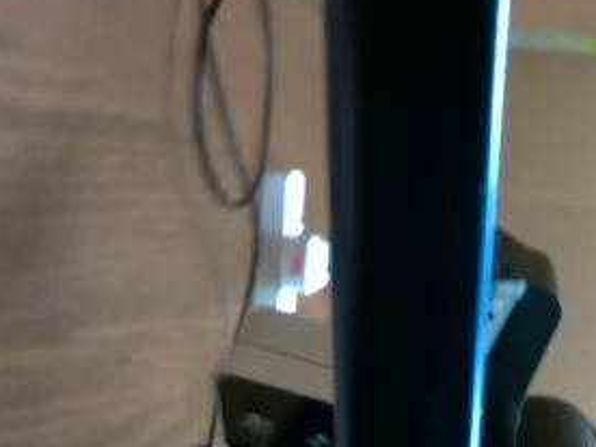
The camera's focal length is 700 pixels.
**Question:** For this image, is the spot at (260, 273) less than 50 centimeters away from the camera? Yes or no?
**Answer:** No

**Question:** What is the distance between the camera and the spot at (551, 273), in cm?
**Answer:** About 25.2 centimeters from the camera.

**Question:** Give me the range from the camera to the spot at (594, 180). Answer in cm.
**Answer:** Looks like 95.2 centimeters.

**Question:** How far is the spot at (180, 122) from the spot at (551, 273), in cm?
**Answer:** It comes to 28.0 centimeters.

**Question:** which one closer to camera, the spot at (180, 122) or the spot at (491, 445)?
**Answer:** The spot at (491, 445) is in front.

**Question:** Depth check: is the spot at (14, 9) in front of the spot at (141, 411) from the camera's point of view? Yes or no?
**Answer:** Yes

